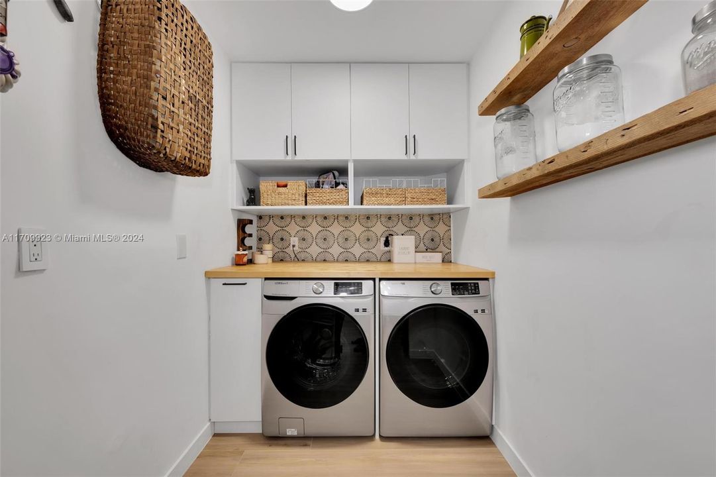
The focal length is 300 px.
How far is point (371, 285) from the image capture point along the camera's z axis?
1.80m

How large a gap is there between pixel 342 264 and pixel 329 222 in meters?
0.46

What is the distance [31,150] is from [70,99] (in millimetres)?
233

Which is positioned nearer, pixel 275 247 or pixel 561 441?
pixel 561 441

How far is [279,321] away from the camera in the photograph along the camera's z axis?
1777 mm

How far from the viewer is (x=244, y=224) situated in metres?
2.36

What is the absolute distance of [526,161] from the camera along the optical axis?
131 cm

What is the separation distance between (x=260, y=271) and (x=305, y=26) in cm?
152

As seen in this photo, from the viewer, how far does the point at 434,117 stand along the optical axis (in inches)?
86.9

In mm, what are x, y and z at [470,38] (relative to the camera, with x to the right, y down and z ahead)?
(733, -1305, 1941)

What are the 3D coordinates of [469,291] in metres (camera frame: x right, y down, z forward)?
(0.66, 0.32, 1.78)

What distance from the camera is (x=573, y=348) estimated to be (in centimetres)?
113

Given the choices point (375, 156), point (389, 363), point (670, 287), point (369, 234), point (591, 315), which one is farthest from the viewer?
point (369, 234)

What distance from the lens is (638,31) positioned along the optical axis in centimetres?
86

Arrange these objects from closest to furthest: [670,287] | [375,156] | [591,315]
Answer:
[670,287] → [591,315] → [375,156]

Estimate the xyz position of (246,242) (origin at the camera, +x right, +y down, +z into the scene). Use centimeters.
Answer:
(-89, 3, 238)

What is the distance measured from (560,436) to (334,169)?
209 centimetres

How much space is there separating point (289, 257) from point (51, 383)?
1765 millimetres

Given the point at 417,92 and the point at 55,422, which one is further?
the point at 417,92

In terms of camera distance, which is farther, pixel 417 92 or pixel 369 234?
pixel 369 234

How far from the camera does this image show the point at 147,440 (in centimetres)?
128

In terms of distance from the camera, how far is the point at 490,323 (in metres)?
1.76

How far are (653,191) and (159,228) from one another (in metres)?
1.81
